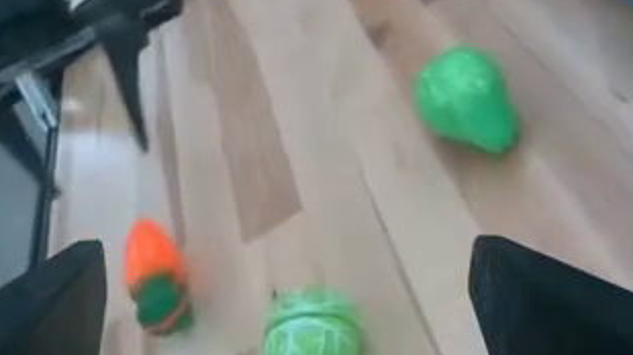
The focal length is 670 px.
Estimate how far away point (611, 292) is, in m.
0.08
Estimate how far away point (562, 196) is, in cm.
32.2
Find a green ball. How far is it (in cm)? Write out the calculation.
Position in the image: (313, 347)
Opposite edges: (264, 341), (362, 341)
Size in the image = 362 - 264 = 98 px
Physical size ≈ 4.7 cm
Depth = focal length × physical size / size in the image = 670 × 4.7 / 98 = 32.1 cm
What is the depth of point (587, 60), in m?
0.36
